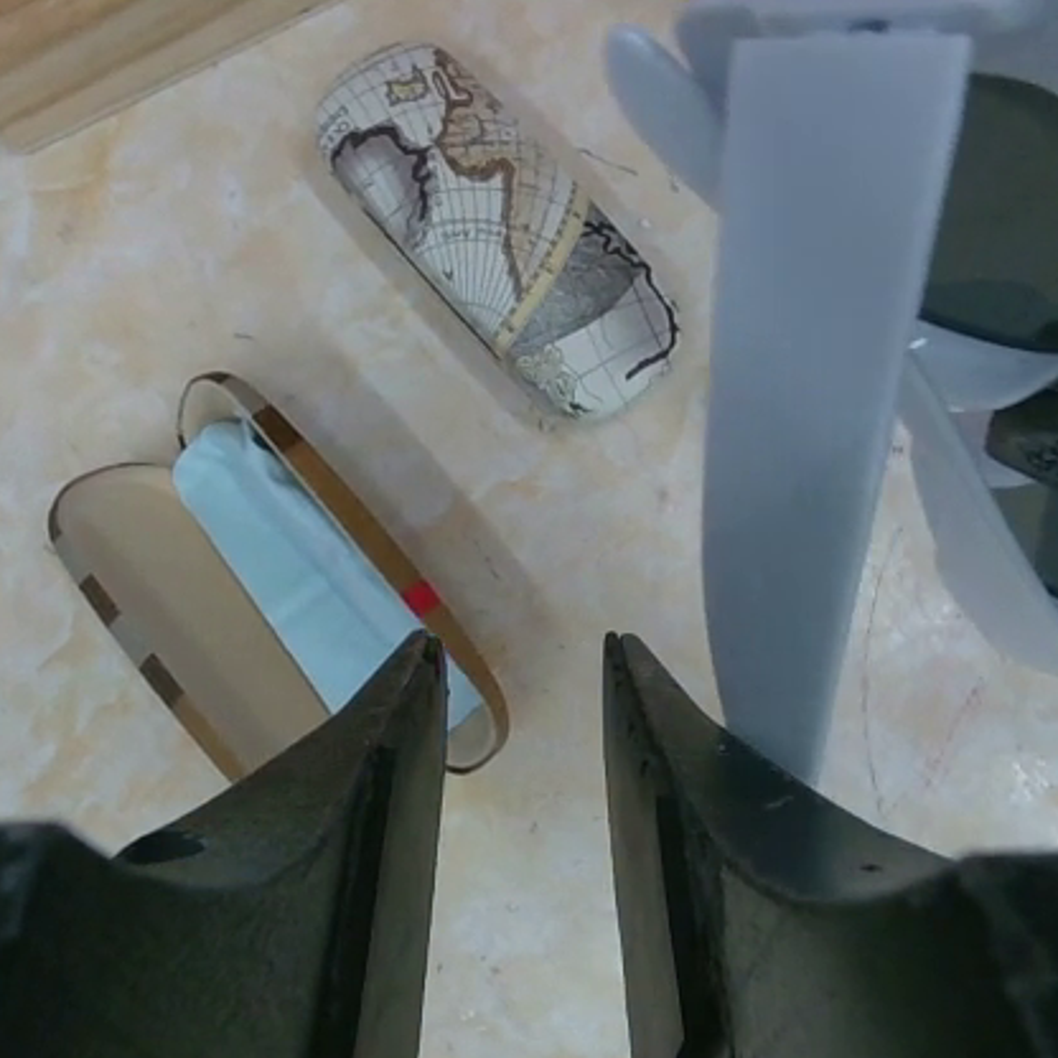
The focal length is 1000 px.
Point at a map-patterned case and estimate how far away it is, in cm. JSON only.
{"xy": [474, 202], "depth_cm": 33.4}
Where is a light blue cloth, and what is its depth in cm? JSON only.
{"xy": [316, 588], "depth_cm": 34.7}
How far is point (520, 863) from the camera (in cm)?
34.9
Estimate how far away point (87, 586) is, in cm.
31.1
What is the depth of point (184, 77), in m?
0.383
